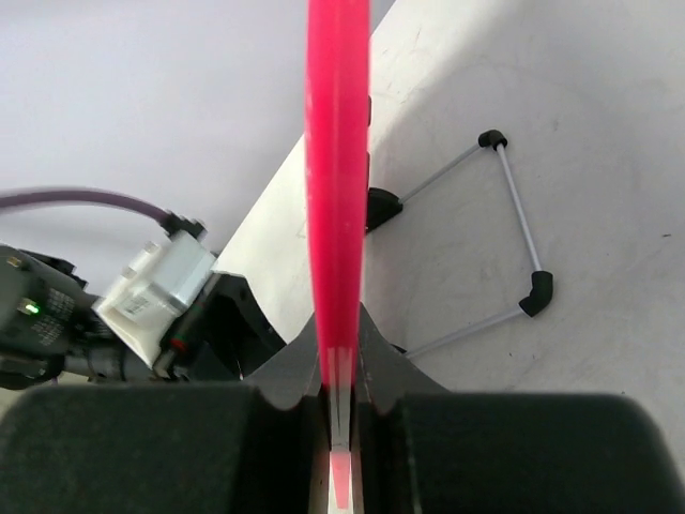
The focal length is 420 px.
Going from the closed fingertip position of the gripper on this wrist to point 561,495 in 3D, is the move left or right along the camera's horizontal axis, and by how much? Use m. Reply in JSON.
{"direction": "right", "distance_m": 0.017}

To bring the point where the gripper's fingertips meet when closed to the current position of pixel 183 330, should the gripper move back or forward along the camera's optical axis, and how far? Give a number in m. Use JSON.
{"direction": "forward", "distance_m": 0.082}

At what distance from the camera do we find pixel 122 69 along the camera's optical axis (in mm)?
649

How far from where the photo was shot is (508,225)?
265 millimetres

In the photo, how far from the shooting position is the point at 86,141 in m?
0.693

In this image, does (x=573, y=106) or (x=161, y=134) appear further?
(x=161, y=134)

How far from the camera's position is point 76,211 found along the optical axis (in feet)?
2.463

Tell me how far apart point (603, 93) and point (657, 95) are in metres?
0.033

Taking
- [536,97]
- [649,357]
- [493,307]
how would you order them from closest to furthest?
[649,357] < [493,307] < [536,97]

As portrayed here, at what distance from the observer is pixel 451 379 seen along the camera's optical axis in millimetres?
249

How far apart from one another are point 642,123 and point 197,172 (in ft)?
2.294

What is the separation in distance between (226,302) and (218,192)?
1.908 ft

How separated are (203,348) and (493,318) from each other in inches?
6.62

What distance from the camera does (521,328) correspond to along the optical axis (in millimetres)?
226

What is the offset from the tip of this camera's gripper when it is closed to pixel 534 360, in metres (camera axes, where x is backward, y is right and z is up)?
(-0.063, 0.099, -0.032)

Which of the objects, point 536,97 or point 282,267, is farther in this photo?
point 282,267

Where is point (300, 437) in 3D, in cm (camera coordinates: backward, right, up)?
(-4.9, -0.5, -2.1)

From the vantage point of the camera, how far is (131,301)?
204mm

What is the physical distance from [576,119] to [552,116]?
1.9 centimetres

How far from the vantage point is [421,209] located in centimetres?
34.9

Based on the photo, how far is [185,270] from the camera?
8.10 inches

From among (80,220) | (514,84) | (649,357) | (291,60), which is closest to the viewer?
(649,357)

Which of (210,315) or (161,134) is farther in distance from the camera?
(161,134)

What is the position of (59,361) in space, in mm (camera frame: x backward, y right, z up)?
(-264, -182, -63)

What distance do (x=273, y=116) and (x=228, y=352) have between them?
0.581 meters

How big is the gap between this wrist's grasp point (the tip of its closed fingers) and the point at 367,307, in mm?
204

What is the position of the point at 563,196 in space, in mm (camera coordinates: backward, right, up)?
(-241, 128, 38)
